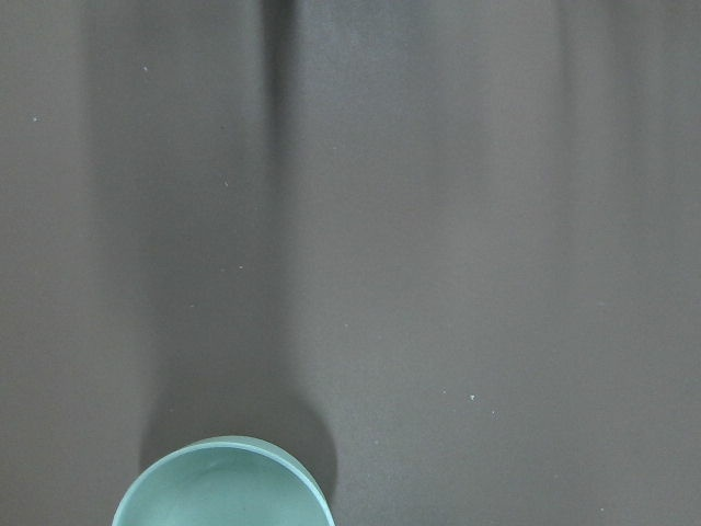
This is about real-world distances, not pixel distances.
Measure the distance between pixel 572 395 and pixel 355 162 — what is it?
0.217 metres

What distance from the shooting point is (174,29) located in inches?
13.36

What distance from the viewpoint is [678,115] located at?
0.341 metres

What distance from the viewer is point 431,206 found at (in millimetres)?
343

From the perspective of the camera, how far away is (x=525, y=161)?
34.2 centimetres

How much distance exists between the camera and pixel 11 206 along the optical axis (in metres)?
0.342

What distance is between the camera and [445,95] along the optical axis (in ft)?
1.117

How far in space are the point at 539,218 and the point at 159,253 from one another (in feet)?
0.848

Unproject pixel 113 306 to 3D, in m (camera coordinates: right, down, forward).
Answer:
(-0.162, 0.031, 0.344)

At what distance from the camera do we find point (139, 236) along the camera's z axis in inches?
13.50

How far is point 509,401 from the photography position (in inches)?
13.63

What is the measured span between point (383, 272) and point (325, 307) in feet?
0.151

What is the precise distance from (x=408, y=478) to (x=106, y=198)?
11.01 inches

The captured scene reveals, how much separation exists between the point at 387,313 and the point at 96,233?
204 millimetres

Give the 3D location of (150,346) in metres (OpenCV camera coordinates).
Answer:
(-0.137, 0.058, 0.345)

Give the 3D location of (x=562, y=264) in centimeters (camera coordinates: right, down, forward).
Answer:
(14.3, 0.2, 34.4)

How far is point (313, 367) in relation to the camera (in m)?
0.346

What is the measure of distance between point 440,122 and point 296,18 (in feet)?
0.391
